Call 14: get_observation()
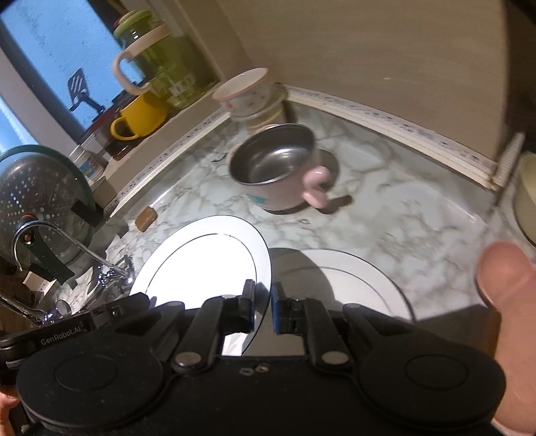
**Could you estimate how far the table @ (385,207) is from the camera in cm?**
28

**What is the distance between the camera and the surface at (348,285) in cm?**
23

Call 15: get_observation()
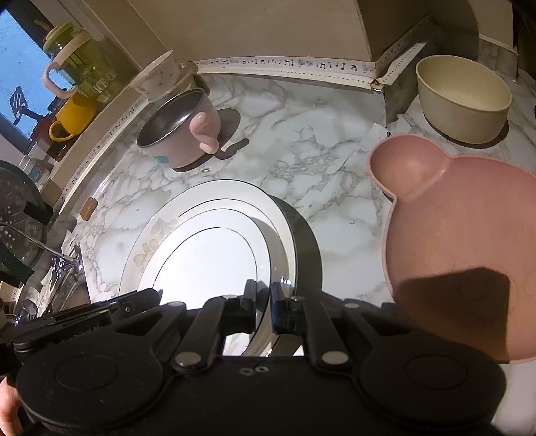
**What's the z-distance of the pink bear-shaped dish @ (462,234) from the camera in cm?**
15

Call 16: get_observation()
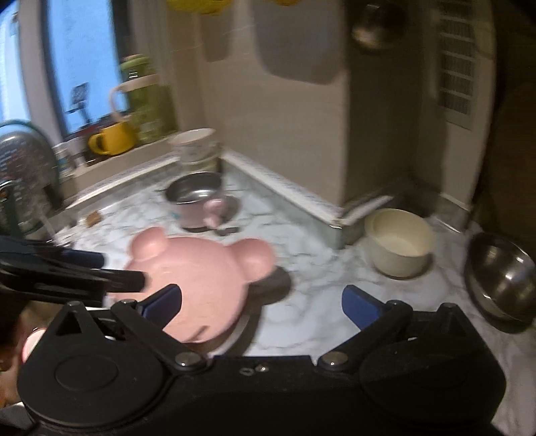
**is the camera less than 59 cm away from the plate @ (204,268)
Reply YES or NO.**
YES

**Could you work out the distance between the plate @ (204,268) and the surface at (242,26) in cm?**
42

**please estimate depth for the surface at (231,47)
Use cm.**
40

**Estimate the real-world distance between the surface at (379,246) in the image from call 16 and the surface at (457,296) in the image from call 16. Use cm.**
16

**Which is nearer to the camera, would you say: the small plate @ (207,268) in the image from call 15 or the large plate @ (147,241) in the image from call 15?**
small plate

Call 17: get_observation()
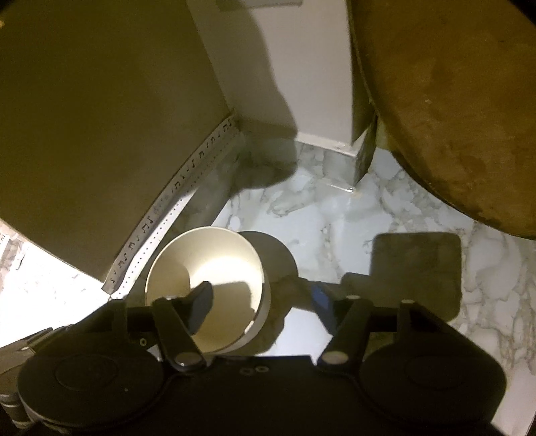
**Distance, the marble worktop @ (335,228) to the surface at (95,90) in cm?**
26

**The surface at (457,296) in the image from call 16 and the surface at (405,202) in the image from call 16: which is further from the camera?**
surface at (405,202) in the image from call 16

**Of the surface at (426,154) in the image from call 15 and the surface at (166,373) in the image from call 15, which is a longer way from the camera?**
surface at (426,154) in the image from call 15

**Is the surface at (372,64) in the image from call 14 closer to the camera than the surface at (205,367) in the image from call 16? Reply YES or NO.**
NO

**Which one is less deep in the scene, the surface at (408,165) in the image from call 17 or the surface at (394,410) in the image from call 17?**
surface at (394,410) in the image from call 17

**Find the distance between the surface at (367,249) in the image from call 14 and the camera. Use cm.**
26

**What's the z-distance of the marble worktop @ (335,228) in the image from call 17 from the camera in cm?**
26

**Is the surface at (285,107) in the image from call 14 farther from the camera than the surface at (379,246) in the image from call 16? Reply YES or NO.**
YES

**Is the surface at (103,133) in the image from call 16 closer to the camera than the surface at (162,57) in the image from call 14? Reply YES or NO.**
NO

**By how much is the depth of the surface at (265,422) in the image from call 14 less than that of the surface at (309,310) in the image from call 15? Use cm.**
5

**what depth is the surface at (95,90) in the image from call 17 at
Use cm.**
13

